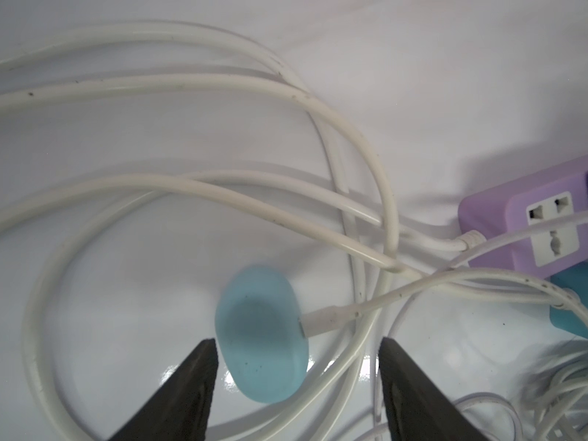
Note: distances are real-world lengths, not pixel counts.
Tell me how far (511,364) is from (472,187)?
12.1cm

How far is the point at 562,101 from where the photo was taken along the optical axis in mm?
169

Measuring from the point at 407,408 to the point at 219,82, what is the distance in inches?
5.75

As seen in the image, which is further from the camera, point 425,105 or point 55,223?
point 425,105

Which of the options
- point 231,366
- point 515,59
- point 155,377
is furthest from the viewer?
point 515,59

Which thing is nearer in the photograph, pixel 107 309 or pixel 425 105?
pixel 107 309

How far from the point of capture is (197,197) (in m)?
0.129

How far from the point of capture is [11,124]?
11.3 centimetres

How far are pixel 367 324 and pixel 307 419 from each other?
63 millimetres

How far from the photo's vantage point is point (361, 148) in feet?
0.432

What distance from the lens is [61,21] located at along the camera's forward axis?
4.48 inches

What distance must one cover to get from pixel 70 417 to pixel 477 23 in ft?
1.018

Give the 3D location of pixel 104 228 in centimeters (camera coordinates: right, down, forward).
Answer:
(-9.2, 0.3, 12.3)

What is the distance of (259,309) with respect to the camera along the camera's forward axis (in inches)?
4.37

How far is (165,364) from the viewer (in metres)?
0.131

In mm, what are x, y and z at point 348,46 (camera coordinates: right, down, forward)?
(32, -94, 140)

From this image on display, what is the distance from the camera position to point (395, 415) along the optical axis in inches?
3.27

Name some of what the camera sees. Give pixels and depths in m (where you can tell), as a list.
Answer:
- white cable plug [325,318]
- pale blue oval headset case [263,335]: 0.112 m
